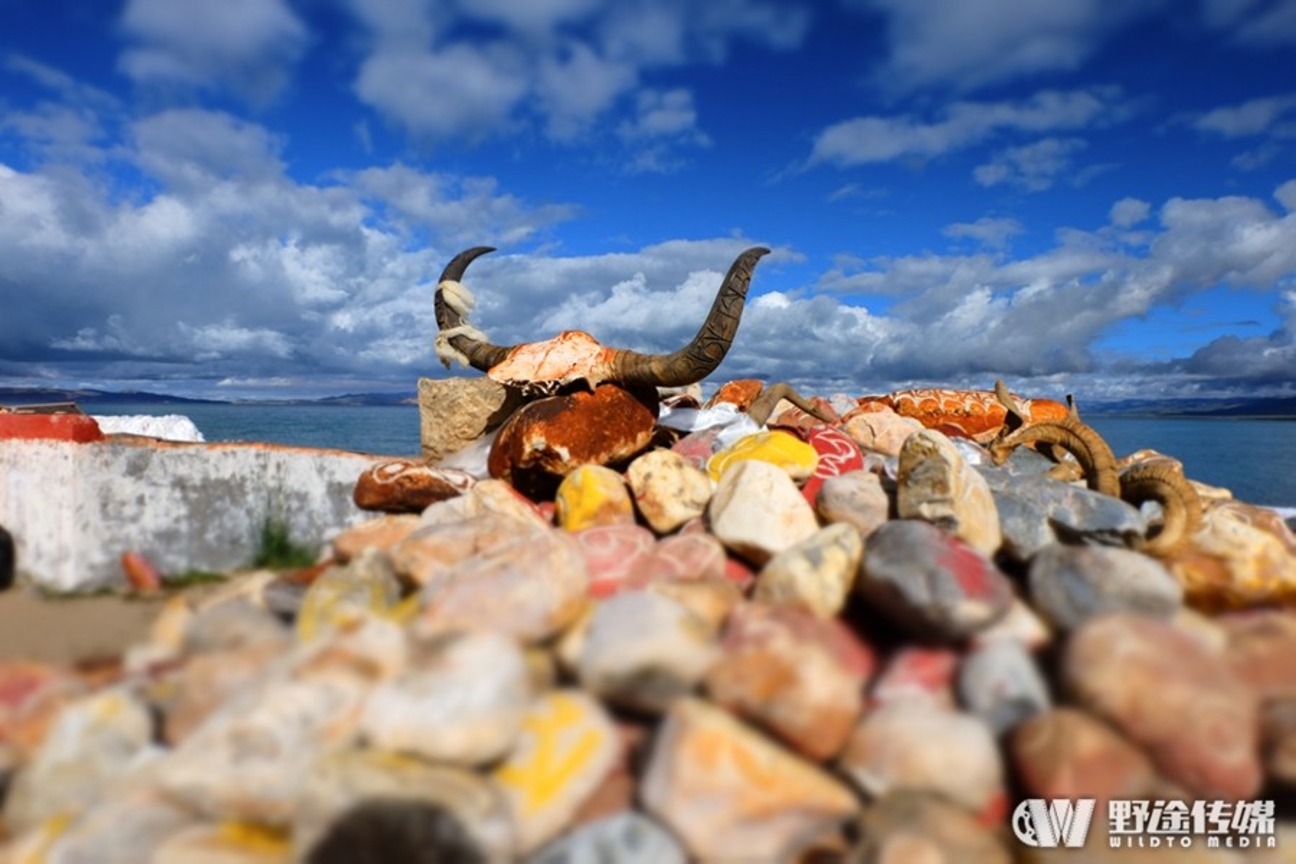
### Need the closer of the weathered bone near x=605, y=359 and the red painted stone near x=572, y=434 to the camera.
the red painted stone

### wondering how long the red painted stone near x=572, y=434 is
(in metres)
~0.354 metres

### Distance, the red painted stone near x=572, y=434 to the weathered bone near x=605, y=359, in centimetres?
~31.0 centimetres

